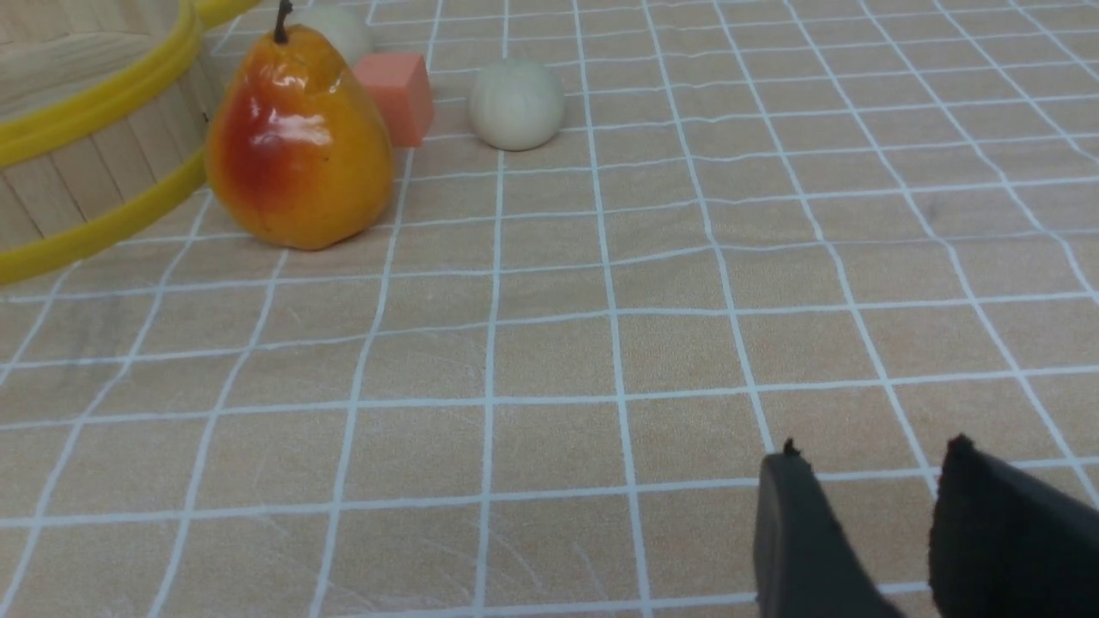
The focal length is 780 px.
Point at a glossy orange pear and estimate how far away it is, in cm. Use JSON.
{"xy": [296, 142], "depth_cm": 32.0}
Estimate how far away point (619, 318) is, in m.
0.316
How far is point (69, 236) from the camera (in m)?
0.358
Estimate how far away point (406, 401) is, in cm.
29.1
